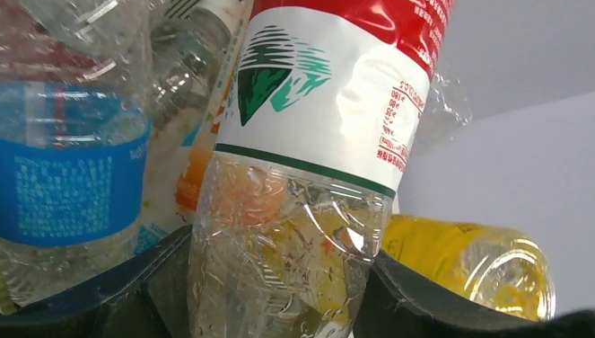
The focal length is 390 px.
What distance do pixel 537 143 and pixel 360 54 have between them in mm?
938

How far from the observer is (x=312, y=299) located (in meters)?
0.100

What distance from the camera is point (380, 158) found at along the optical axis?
0.337 ft

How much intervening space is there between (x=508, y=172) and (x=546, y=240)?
169 mm

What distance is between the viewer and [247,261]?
10.1 cm

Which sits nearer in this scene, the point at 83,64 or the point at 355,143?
the point at 355,143

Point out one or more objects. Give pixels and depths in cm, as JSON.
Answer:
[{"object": "red-and-white label", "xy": [321, 106], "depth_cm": 9.9}]

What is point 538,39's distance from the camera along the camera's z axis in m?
0.621

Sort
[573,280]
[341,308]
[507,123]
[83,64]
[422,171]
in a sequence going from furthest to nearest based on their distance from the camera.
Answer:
[422,171] > [507,123] > [573,280] > [83,64] > [341,308]

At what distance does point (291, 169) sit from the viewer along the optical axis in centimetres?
9.9

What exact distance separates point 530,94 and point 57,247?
0.922 meters

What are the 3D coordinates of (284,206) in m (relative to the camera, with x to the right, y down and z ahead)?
(-0.004, 0.010, 0.100)

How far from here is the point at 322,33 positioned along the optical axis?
3.95 inches

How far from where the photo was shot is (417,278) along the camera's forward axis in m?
0.090

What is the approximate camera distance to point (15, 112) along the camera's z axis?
0.119 meters

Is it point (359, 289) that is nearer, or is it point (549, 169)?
point (359, 289)

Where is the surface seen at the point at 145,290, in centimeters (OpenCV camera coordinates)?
(-3.5, 2.8, 8.8)
